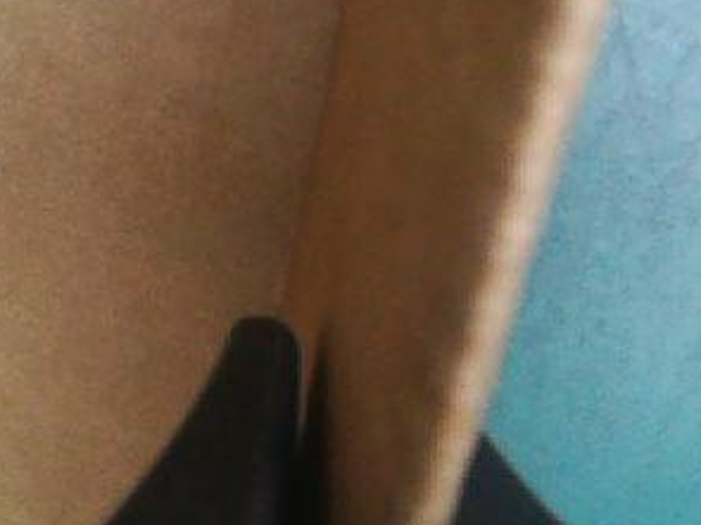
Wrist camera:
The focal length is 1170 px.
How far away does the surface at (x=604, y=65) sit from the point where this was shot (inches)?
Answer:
8.2 in.
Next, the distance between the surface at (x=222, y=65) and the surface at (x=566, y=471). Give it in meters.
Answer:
0.100 m.
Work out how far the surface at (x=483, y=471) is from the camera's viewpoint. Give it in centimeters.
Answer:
9.4 cm.
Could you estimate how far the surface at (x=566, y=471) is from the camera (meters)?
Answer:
0.229 m.
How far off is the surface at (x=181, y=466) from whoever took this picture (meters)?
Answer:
0.093 m.
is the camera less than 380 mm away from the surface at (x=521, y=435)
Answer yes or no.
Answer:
Yes.
